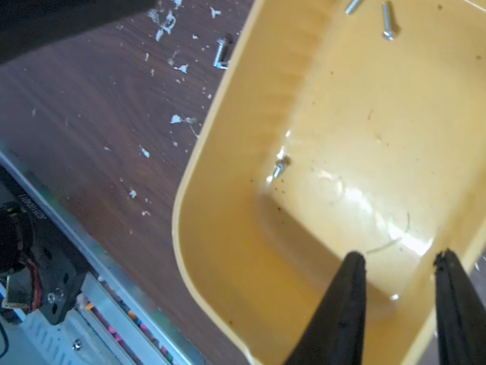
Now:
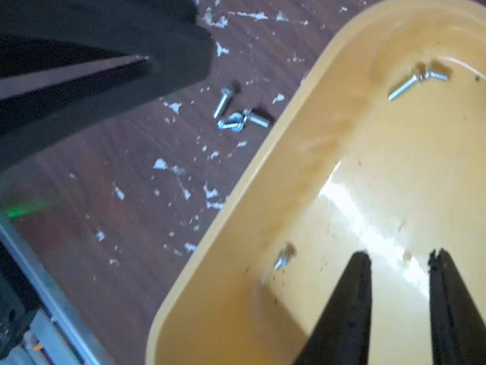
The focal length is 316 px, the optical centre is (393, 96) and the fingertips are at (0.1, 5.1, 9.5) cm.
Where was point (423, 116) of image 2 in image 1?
[374, 21]
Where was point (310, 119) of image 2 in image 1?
[275, 26]
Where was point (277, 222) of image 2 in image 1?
[267, 135]
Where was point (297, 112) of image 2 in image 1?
[258, 16]
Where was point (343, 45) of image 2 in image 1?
out of view
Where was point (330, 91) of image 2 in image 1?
out of view
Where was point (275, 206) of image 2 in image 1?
[261, 119]
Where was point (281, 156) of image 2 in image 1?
[253, 65]
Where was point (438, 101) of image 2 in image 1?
[384, 6]
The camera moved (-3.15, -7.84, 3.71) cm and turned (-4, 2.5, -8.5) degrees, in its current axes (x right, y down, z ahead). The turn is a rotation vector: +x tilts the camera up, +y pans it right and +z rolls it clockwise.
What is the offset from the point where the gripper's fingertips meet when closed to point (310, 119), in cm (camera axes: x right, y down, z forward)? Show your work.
In image 1: (275, 26)
Lens distortion: small
Without the rotation = (275, 26) rotated by (4, -2.5, 8.5) degrees = (270, -17)
Shift in y = -17 − 119 = -136 px
Pixels from centre = -17 − 96 = -113 px
Depth = (focal length × move down − pixels from centre × move ahead) ÷ shift = (316 × (-7.84) − (-113) × 3.71) ÷ (-136) = (-2477.44 − (-419.23)) ÷ (-136) = -2058.21 ÷ (-136) = 15.1 cm
Right of the camera = (x − centre x) × depth ÷ focal length = (310 − 393) × 15.1 ÷ 316 = -4.0 cm
Down from the camera = (y − centre y) × depth ÷ focal length = (119 − 96) × 15.1 ÷ 316 = 1.1 cm
Offset = (right, down, depth) − fingertips = (-4.0, 1.1, 15.1) − (0.1, 5.1, 9.5) = (-4.1, -4.0, 5.6) cm
Would the fingertips close on that exact spot? no
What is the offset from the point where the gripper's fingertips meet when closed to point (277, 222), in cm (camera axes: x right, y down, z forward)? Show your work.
In image 1: (267, 135)
Lens distortion: small
Without the rotation = (267, 135) rotated by (4, -2.5, 8.5) degrees = (248, 93)
Shift in y = 93 − 222 = -129 px
Pixels from centre = 93 − 96 = -3 px
Depth = (focal length × move down − pixels from centre × move ahead) ÷ shift = (316 × (-7.84) − (-3) × 3.71) ÷ (-129) = (-2477.44 − (-11.13)) ÷ (-129) = -2466.31 ÷ (-129) = 19.1 cm
Right of the camera ≈ -7.1 cm
Down from the camera ≈ 7.2 cm
Offset = (right, down, depth) − fingertips = (-7.1, 7.2, 19.1) − (0.1, 5.1, 9.5) = (-7.2, 2.1, 9.6) cm
Would the fingertips close on that exact spot? no
